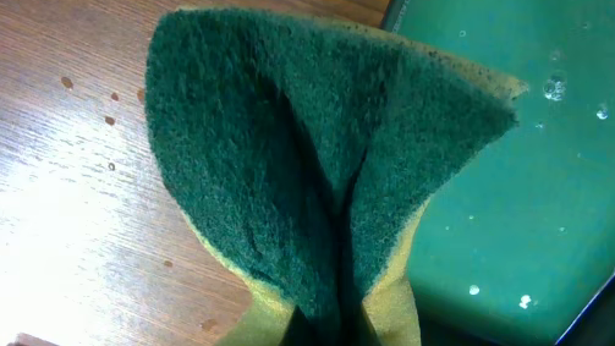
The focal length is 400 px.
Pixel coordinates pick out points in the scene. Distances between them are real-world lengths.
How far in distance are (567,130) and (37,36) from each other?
11.55 inches

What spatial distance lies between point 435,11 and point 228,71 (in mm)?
143

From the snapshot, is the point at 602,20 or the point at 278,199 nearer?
the point at 278,199

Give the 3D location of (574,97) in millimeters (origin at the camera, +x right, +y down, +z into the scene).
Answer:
(133, -38, 189)

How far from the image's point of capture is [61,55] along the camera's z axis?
0.772 feet

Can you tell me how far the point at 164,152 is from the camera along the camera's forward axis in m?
0.087

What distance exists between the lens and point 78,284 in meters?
0.297

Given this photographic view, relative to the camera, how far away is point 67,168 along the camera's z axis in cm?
26.2

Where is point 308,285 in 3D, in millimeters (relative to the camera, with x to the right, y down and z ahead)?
(0, 23, 82)

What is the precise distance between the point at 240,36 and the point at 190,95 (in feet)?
0.052

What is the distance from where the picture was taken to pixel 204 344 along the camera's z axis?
29.6 cm

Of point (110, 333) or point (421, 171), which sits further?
point (110, 333)

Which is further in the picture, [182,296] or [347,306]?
[182,296]

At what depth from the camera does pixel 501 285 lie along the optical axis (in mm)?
232

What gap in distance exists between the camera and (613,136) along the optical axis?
19.2 cm

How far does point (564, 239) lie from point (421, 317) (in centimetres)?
9.8

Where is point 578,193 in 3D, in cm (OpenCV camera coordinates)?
(14.7, 1.1, 20.5)

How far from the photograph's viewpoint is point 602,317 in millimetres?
215

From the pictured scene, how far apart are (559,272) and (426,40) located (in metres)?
0.155

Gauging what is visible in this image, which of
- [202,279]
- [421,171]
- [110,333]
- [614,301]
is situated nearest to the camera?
[421,171]

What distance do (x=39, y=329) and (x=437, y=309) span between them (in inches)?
12.03

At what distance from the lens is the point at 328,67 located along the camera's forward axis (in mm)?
81

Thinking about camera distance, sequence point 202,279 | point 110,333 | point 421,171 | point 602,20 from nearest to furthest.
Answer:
point 421,171, point 602,20, point 202,279, point 110,333
